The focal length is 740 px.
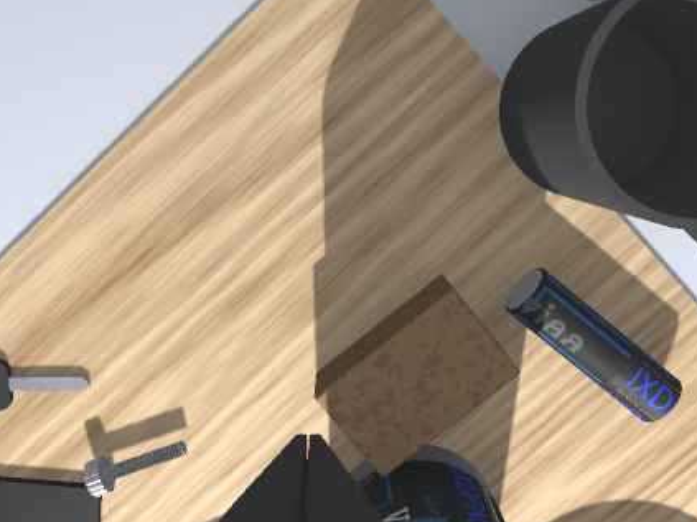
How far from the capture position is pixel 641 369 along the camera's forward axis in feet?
0.902

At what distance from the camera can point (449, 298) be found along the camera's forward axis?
25.9 centimetres

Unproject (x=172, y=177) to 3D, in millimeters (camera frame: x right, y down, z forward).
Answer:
(-67, -32, 279)

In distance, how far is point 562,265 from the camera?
0.288 metres

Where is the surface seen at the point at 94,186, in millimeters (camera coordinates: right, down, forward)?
(-97, -28, 279)

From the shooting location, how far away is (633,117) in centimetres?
27.4

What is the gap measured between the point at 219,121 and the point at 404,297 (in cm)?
9.8

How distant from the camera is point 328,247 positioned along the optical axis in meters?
0.285

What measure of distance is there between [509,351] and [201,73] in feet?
0.527

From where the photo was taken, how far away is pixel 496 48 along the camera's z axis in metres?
0.275

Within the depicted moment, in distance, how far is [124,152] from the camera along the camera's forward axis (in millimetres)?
277

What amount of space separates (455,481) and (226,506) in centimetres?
9.7

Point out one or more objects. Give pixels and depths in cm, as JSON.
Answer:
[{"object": "box", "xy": [412, 376], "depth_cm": 26.4}, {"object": "key", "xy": [2, 384], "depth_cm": 28.9}, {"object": "battery", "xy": [594, 346], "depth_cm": 27.2}, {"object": "bolt", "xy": [107, 471], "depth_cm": 29.0}, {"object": "mug", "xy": [682, 107], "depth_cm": 26.9}]

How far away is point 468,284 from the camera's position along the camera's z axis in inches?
11.36
